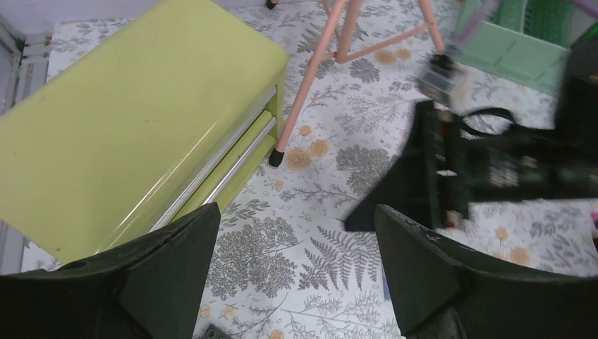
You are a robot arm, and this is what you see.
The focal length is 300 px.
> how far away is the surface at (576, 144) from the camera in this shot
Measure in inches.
about 8 in
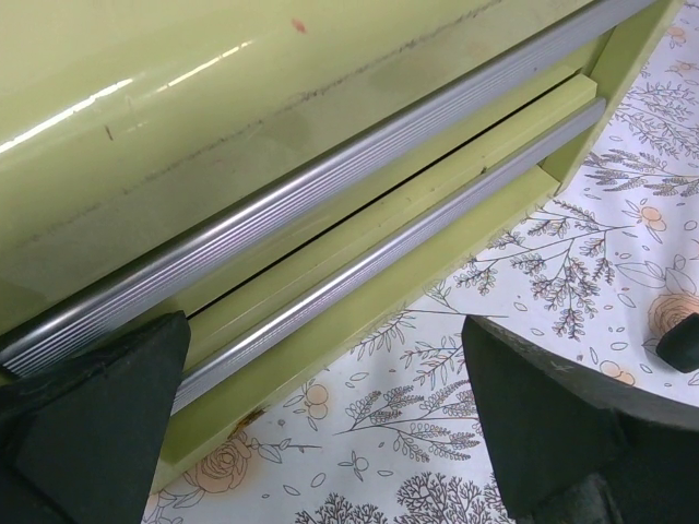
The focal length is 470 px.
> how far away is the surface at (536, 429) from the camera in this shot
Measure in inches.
about 4 in
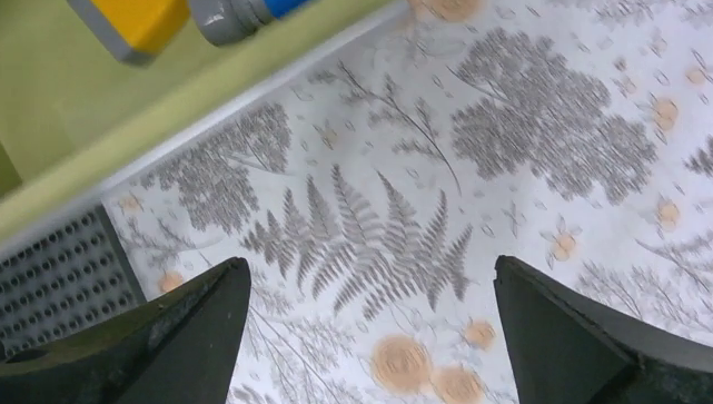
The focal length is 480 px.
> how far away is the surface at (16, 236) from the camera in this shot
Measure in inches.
about 9 in
